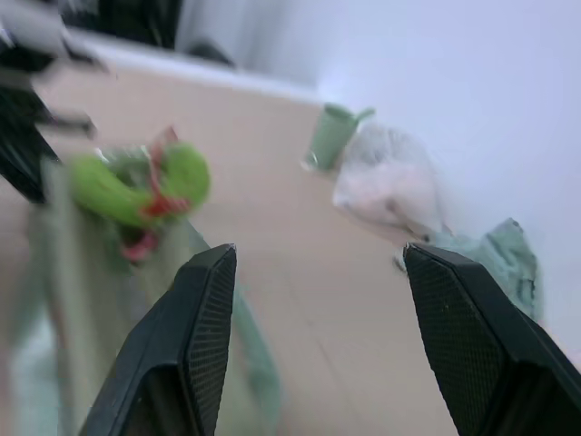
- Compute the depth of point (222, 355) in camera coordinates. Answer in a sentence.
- Point (222, 355) lies at roughly 0.081m from the camera.
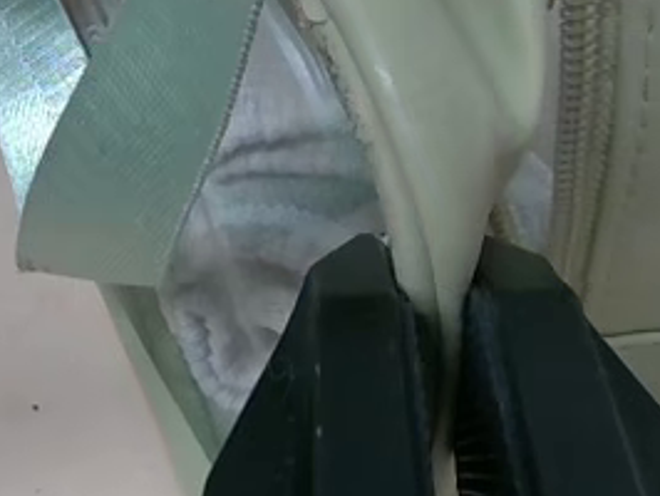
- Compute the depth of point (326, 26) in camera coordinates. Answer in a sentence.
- Point (326, 26) lies at roughly 0.080m from the camera.
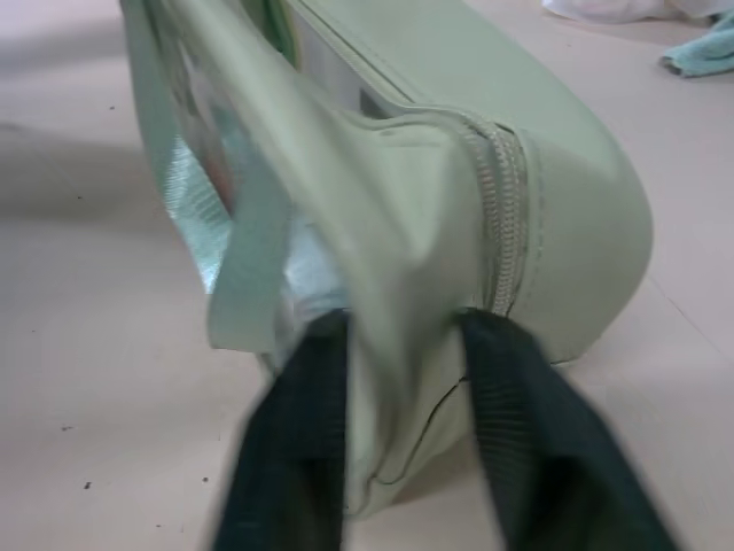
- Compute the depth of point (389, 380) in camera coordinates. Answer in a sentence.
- Point (389, 380) lies at roughly 0.088m from the camera.
